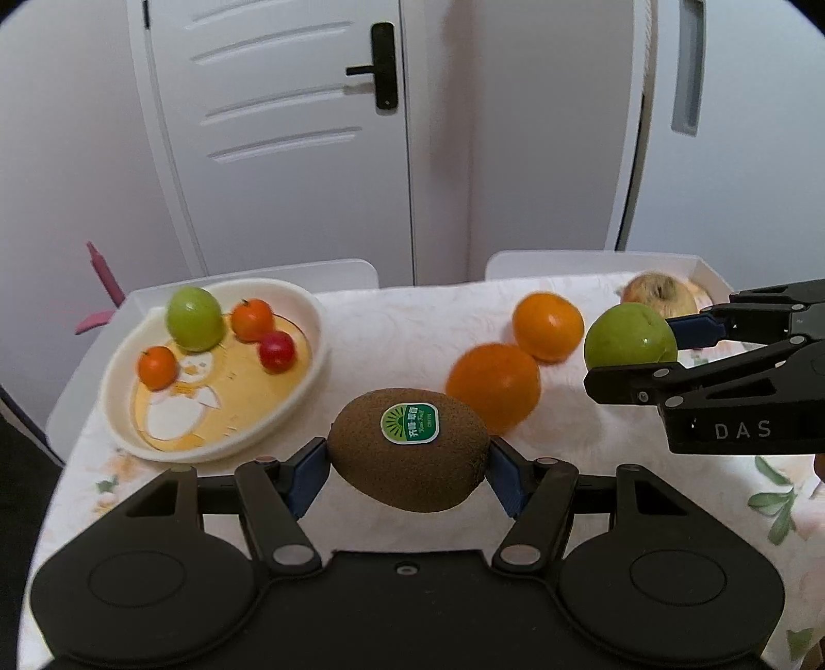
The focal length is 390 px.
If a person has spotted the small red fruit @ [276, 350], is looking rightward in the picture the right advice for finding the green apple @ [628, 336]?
yes
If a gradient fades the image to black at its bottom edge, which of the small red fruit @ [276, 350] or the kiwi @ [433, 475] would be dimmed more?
the kiwi
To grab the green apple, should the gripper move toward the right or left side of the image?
right
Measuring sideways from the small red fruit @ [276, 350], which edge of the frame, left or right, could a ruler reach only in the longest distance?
right
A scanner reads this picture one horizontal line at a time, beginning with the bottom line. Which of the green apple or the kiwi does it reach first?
the kiwi
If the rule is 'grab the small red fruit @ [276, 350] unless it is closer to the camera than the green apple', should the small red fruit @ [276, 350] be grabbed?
yes
